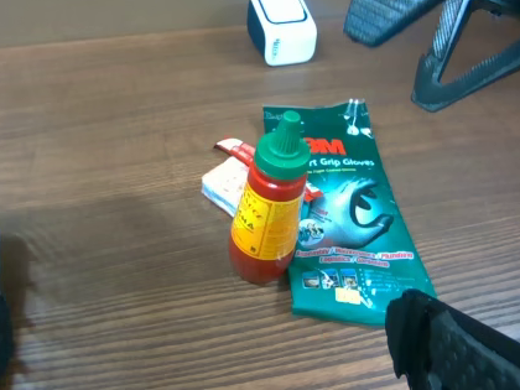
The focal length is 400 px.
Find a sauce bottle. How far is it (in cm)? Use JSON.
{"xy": [263, 239], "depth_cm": 33.4}
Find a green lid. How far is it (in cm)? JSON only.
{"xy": [282, 155], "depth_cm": 28.8}
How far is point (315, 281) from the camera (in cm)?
36.9
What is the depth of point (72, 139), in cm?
52.5
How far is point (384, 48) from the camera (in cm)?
71.1
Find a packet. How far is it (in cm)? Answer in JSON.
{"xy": [357, 265], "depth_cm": 37.8}
